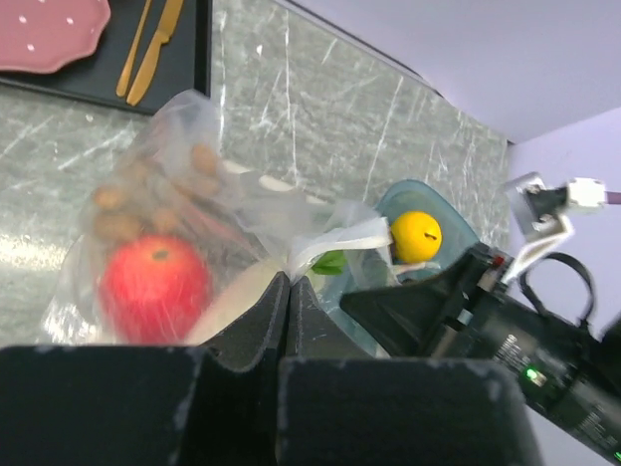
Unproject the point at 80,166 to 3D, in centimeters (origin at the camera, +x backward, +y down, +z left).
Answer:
(-41.2, -7.1, 24.6)

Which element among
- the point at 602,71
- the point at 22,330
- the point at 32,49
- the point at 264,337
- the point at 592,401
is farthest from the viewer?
the point at 602,71

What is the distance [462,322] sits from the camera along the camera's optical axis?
0.847 feet

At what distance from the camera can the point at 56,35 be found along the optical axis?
0.40 metres

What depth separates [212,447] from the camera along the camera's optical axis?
0.142 ft

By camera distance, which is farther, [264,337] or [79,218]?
[79,218]

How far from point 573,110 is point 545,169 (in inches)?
4.98

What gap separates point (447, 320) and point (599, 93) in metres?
0.69

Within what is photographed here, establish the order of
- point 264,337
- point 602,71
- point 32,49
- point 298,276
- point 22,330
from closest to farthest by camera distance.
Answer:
point 264,337, point 298,276, point 22,330, point 32,49, point 602,71

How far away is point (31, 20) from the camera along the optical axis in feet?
1.29

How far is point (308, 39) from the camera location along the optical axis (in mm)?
610

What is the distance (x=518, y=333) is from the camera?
239mm

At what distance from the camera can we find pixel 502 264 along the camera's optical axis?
0.25 metres

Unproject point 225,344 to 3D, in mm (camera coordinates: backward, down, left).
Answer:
(-81, 23, 18)

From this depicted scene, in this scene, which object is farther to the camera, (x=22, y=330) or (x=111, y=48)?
(x=111, y=48)

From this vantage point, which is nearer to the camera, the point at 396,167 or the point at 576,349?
the point at 576,349

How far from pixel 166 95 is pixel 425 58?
0.46 metres

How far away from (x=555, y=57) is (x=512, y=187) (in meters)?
0.55

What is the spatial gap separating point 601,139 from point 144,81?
809 mm

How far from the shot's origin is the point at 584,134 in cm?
77.3

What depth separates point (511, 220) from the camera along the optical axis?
831 mm

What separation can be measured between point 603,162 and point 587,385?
0.69 meters

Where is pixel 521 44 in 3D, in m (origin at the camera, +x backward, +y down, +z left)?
(-0.629, -0.306, -0.343)
